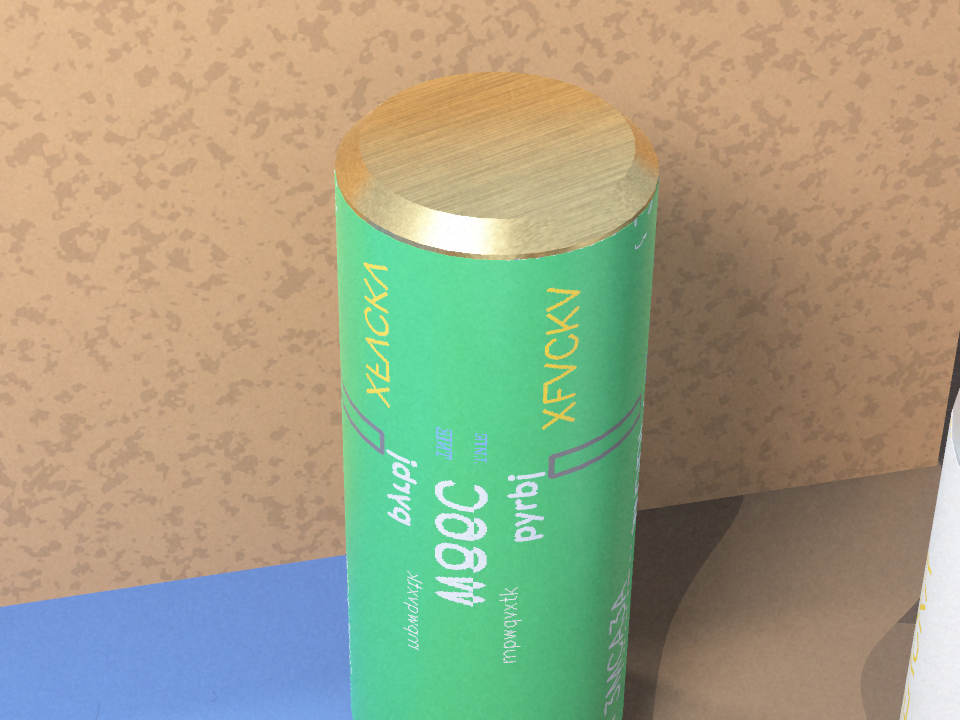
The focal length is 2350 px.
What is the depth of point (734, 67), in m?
0.450
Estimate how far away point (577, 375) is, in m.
0.382
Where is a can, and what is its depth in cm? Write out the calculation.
Location: (492, 396)
Edges: (341, 396), (643, 396)
Span in the image = 643 - 341 = 302 px
Actual span ≈ 5.2 cm
Depth = focal length · actual span / span in the image = 2350 · 5.2 / 302 = 40.5 cm
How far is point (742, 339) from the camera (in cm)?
49.2
